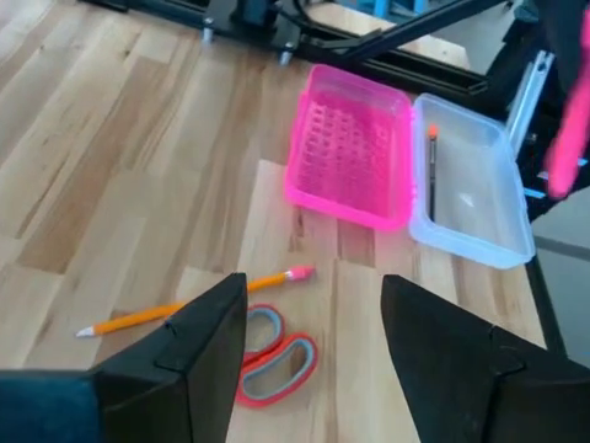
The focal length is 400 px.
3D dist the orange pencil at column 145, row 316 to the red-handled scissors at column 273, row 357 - 0.105 m
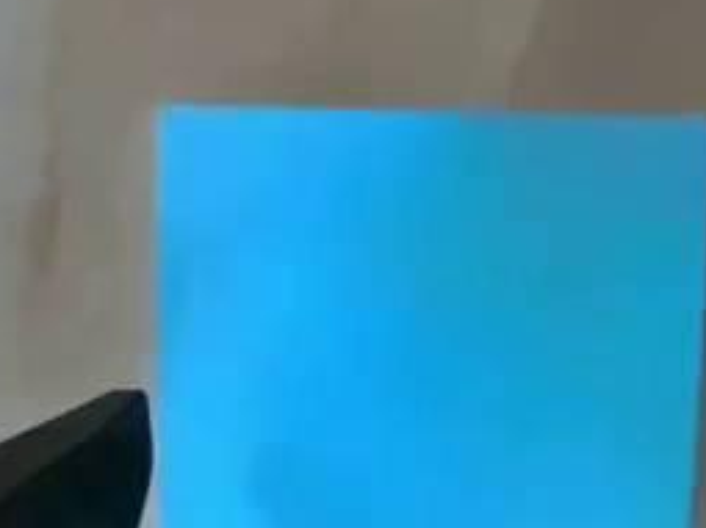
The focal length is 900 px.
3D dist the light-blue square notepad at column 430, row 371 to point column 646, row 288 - 0.033 m
